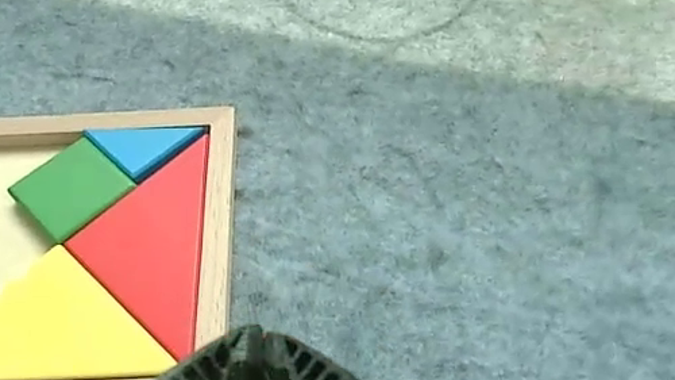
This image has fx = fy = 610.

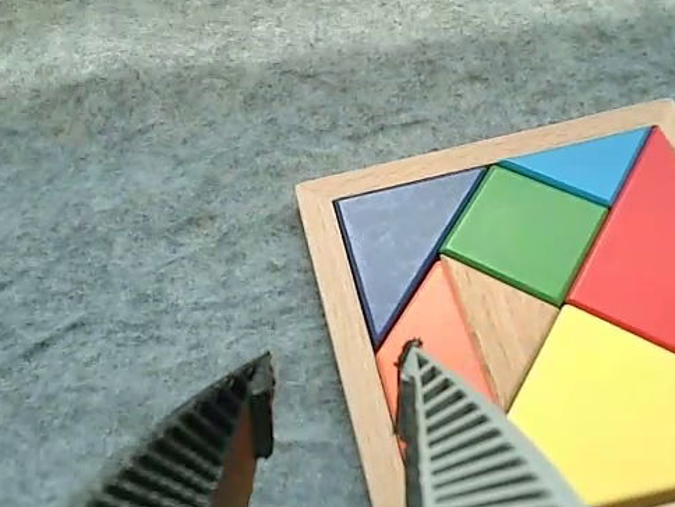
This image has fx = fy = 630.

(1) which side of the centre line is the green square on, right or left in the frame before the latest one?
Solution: left
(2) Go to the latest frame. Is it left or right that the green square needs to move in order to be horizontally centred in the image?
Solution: left
